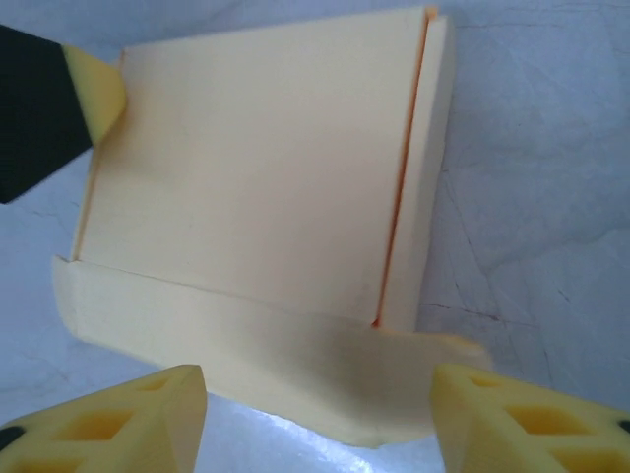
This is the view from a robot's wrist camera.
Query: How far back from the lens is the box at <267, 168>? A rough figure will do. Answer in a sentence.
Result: I'd estimate 136 millimeters.
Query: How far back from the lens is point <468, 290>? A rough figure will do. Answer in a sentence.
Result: I'd estimate 143 millimeters.
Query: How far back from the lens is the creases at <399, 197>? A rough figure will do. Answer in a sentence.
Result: I'd estimate 115 millimeters.
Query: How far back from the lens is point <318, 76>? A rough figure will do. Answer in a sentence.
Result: I'd estimate 132 millimeters.
